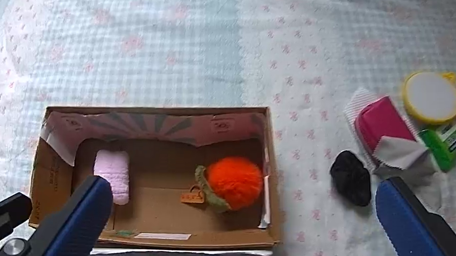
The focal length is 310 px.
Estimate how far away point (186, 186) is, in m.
0.435
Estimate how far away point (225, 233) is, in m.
0.358
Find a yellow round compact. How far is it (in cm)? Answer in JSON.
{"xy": [432, 99], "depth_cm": 44.7}
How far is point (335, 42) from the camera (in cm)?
53.5
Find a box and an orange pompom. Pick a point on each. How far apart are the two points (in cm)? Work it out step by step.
Box: pixel (165, 143), depth ≈ 46.1 cm
Orange pompom: pixel (236, 180), depth ≈ 37.9 cm
Difference across the image ≈ 11.3 cm
Depth difference = 46.1 − 37.9 = 8.2 cm
Distance = √(difference across the image² + depth difference²) = √(11.3² + 8.2²) = 14.0 cm
